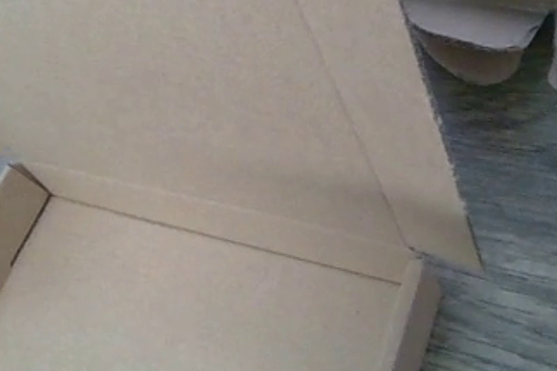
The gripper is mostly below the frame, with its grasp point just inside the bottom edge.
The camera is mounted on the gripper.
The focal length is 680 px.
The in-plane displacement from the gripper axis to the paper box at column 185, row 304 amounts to 1 inch to the left and 4 inches down.
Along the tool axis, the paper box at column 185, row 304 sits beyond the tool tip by 6 inches.
